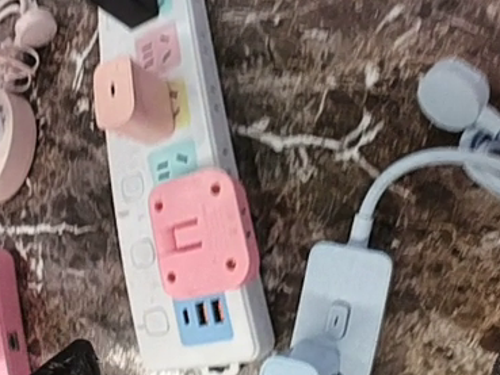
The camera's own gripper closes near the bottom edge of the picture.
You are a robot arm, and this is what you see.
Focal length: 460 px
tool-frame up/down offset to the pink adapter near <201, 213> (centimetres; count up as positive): -5
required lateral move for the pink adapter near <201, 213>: left
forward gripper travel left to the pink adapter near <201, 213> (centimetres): 13
